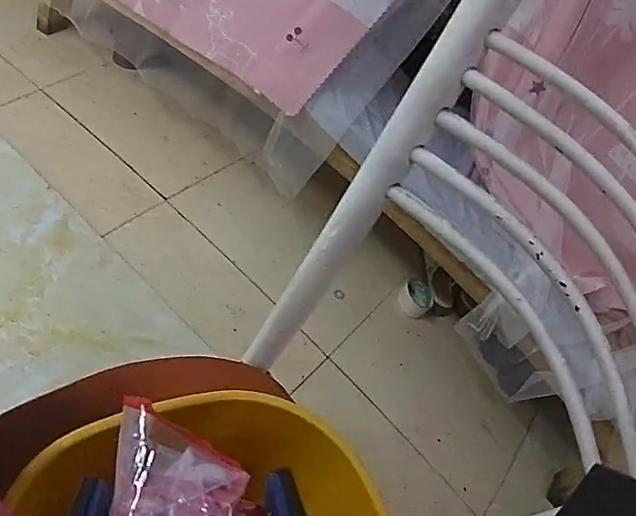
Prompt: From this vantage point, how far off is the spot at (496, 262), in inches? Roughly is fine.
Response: 39

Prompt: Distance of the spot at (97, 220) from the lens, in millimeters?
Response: 1087

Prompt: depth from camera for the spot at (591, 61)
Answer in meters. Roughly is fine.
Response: 0.89

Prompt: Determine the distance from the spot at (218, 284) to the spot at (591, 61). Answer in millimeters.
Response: 876

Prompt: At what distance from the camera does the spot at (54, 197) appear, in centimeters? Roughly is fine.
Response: 108

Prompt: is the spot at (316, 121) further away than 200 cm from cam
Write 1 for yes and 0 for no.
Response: 0

